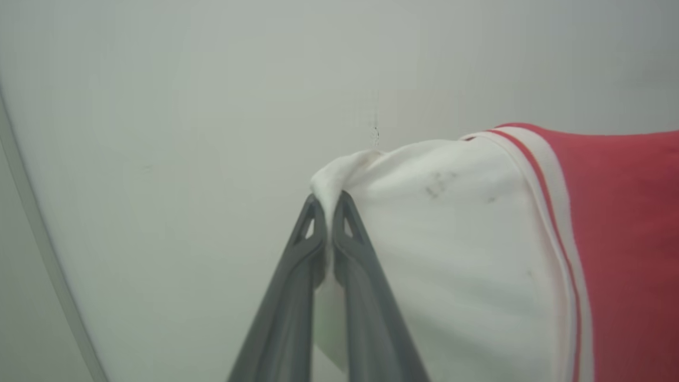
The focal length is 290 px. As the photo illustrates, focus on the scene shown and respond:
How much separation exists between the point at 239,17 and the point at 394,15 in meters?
0.332

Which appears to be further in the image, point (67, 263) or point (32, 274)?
point (67, 263)

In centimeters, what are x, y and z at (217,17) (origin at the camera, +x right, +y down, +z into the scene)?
(-25.9, -36.9, 58.9)

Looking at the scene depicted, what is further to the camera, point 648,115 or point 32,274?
point 648,115

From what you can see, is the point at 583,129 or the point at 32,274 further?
the point at 583,129

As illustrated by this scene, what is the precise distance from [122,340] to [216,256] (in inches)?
11.54

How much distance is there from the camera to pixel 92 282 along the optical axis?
2.035ft

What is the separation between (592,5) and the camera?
60.8 cm

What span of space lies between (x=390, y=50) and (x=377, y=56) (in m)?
0.032

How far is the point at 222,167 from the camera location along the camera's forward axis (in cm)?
61.0

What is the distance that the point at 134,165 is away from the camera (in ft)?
1.980

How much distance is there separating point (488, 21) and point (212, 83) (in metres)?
0.614

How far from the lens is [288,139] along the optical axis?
2.001 feet

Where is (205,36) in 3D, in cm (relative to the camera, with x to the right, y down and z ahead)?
(-28.6, -32.9, 59.0)

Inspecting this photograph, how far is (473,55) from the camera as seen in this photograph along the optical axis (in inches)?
24.06

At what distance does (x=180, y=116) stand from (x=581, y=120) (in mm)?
882

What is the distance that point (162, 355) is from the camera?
2.087 ft

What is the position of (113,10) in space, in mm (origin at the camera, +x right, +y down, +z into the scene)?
(-489, -390, 579)

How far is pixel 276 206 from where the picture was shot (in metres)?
0.618

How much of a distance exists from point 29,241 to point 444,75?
92.8 centimetres

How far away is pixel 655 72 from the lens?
0.617 meters
